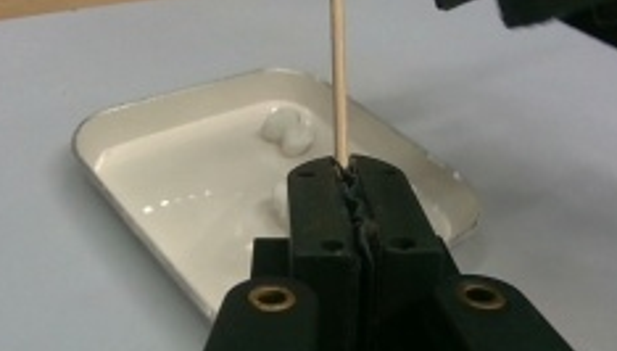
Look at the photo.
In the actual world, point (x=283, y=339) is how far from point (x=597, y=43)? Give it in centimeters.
54.6 cm
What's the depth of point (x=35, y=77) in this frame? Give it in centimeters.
31.5 cm
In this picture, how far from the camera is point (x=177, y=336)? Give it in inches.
8.1 in
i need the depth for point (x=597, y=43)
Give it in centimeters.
52.3 cm
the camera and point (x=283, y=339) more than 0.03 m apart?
yes
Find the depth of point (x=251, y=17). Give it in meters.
0.430 m
